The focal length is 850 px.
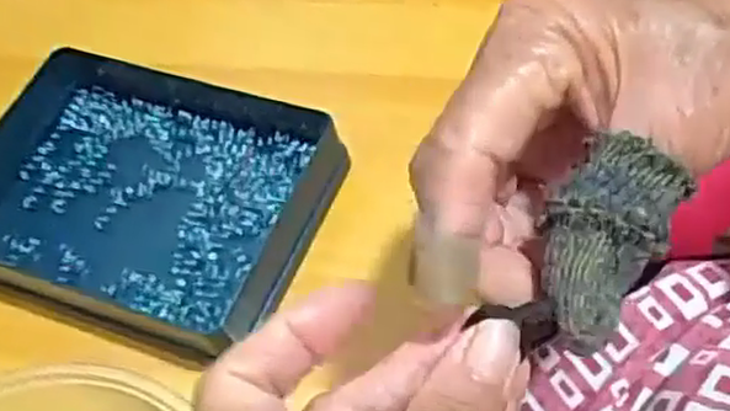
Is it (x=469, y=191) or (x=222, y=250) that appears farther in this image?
(x=222, y=250)

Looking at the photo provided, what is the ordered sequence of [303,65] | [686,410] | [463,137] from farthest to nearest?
[303,65] → [686,410] → [463,137]

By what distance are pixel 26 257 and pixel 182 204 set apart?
0.221ft

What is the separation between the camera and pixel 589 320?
21.0 cm

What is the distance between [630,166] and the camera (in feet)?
0.69

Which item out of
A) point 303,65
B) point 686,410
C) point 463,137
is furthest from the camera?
point 303,65

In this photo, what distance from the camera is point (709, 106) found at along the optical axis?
0.21m

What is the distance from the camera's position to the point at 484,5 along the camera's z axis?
0.42 m

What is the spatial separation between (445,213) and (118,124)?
9.74 inches

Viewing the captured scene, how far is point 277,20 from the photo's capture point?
441mm

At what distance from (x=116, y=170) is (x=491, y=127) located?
238 mm

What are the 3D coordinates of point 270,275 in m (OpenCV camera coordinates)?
(-0.038, 0.028, 0.357)

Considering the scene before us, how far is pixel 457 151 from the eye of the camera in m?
0.21

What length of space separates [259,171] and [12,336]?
120 millimetres

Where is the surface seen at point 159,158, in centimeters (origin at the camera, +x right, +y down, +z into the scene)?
(-9.2, -2.2, 39.8)

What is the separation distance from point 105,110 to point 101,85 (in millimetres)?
13

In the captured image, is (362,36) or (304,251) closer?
(304,251)

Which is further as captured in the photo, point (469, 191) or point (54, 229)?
point (54, 229)

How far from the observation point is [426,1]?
0.43 metres

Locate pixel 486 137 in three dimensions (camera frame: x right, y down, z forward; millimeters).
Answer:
(30, -17, 209)

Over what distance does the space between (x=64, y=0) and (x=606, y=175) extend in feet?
1.16

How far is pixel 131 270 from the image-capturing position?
1.212 ft

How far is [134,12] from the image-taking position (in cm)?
45.9
